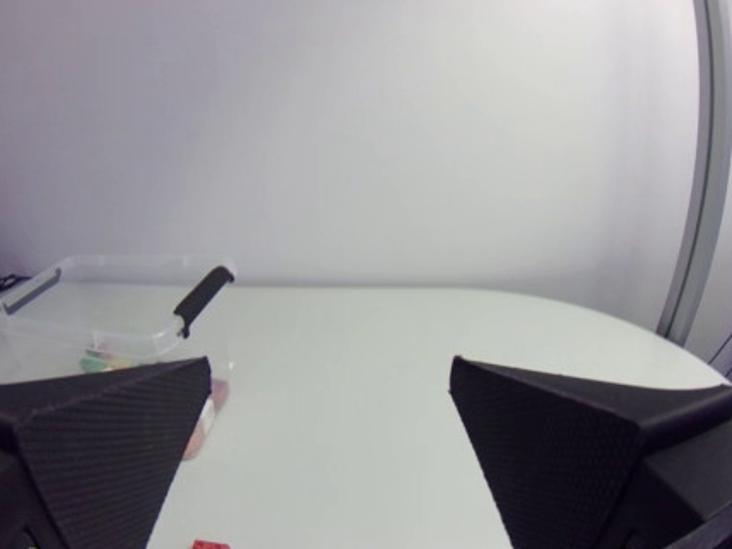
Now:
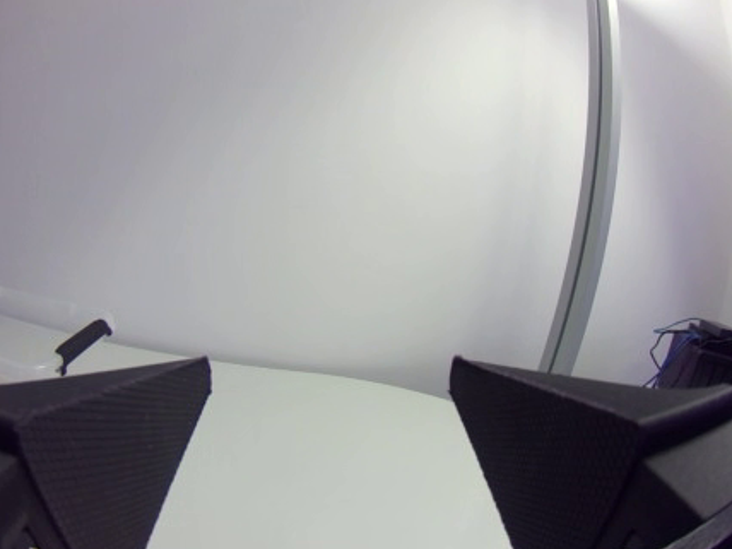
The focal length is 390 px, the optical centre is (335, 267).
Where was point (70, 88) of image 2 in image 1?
[135, 42]
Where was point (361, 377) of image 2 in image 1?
[497, 288]
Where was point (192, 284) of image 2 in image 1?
[310, 211]
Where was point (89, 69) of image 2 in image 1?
[150, 18]
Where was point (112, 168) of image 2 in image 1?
[200, 109]
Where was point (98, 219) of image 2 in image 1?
[196, 163]
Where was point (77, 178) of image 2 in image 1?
[165, 128]
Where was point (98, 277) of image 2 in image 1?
[207, 222]
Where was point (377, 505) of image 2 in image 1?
hidden
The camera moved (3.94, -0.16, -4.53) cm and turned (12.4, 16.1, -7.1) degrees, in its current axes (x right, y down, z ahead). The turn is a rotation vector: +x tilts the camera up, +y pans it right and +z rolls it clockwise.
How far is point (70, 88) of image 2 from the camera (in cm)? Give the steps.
Match in image 1: (135, 42)
Lens distortion: too large to triangulate
Depth by eye ≈ 60.4 cm
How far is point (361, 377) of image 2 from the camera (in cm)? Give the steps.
Match in image 1: (497, 288)
Lens distortion: too large to triangulate
Depth by eye ≈ 83.8 cm
